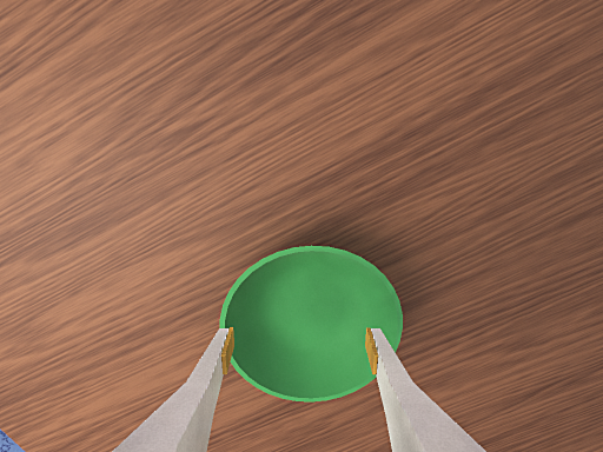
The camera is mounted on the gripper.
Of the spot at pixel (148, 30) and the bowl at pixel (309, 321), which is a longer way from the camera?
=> The bowl at pixel (309, 321).
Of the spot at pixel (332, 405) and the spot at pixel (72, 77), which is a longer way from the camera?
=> The spot at pixel (332, 405).
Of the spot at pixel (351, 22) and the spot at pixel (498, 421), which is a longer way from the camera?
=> The spot at pixel (498, 421).
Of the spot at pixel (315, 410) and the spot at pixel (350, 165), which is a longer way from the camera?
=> The spot at pixel (315, 410).
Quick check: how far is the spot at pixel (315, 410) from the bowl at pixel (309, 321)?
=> 80 millimeters.
